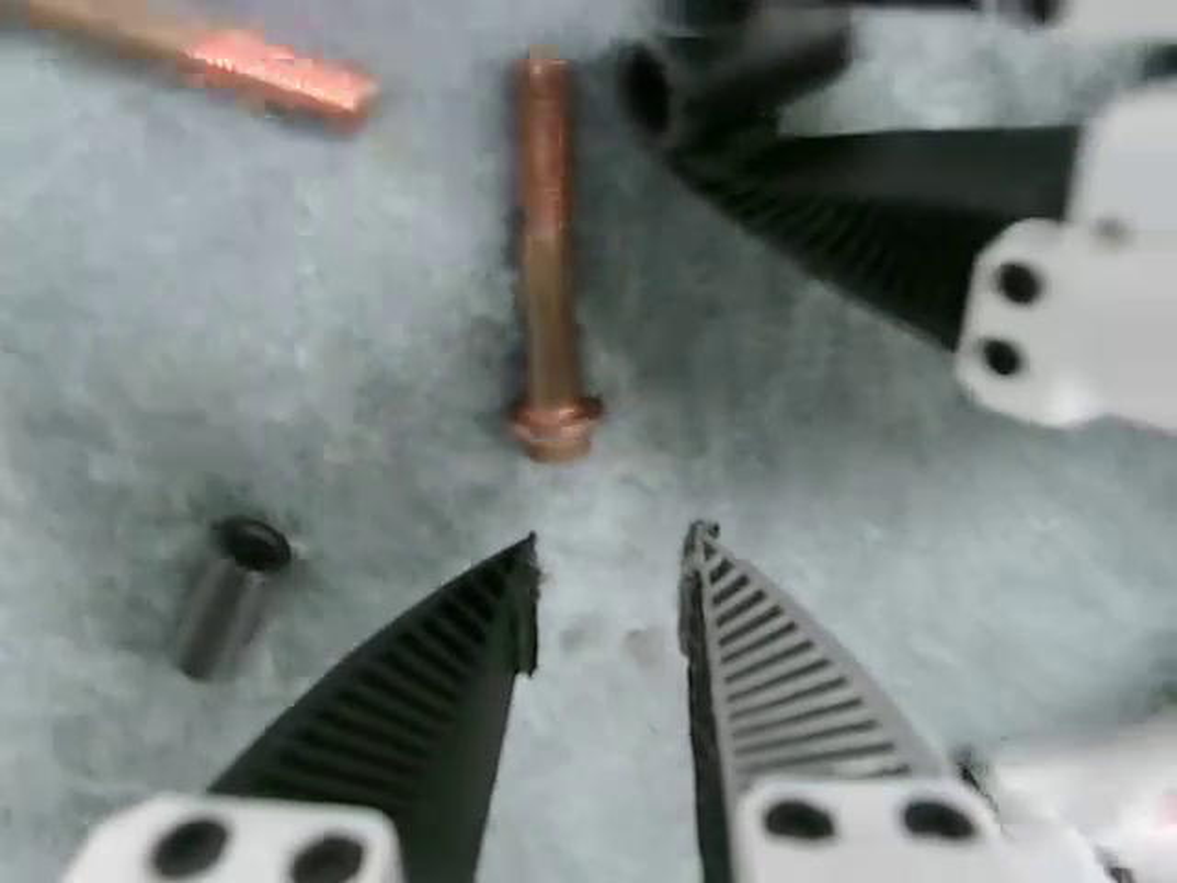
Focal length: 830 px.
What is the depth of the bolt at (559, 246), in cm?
16.0
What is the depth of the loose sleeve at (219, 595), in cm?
19.1
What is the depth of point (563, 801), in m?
0.242
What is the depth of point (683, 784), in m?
0.241
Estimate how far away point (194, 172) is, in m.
0.151
